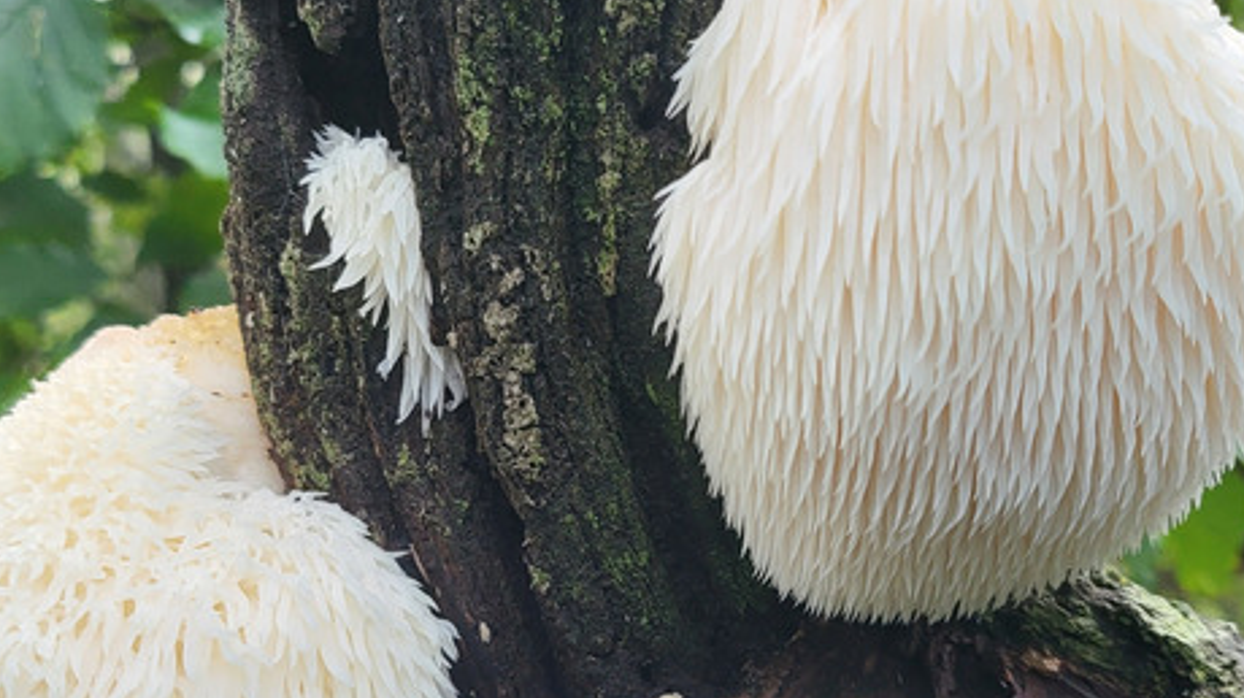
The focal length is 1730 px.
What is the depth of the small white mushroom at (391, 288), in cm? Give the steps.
Edge pixels: (330, 126), (405, 421)
Actual span ≈ 6.7 cm
Span in pixels = √((405 − 330)² + (421 − 126)²) = 304 px
Distance = focal length × actual span ÷ span in pixels = 1730 × 6.7 ÷ 304 = 38.1 cm
